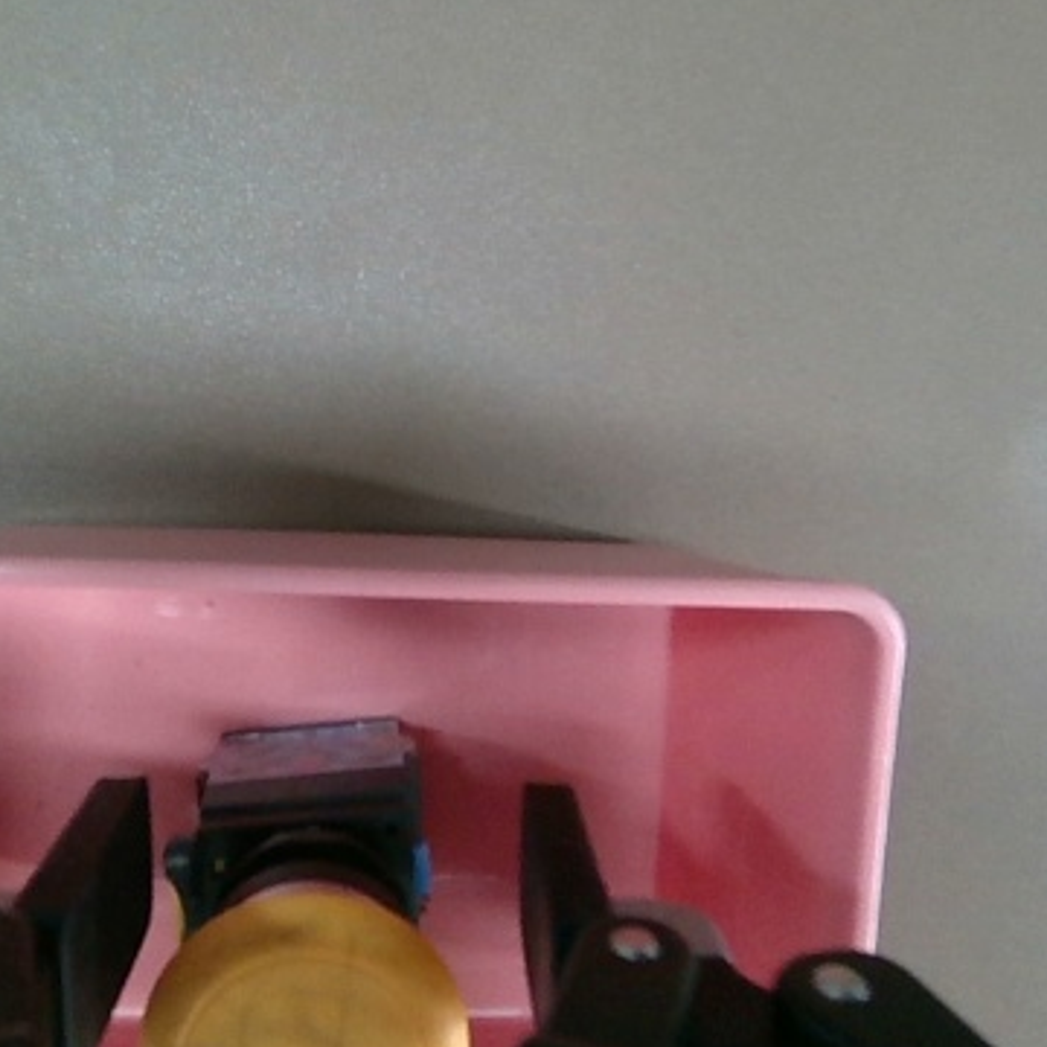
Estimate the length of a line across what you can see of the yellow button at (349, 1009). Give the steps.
Real size: about 3.7 cm
Opposite edges: (146, 1009), (463, 1009)
Size in the image = 463 - 146 = 317 px
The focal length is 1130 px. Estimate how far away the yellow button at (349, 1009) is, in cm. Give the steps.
Distance from the camera = focal length * real size / size in the image = 1130 * 3.7 / 317 = 13.2 cm
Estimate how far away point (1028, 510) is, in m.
0.21
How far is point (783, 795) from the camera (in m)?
0.17
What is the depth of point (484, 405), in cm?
20.5
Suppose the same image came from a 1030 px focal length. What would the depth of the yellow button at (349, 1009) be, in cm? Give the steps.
Distance from the camera = focal length * real size / size in the image = 1030 * 3.7 / 317 = 12.0 cm
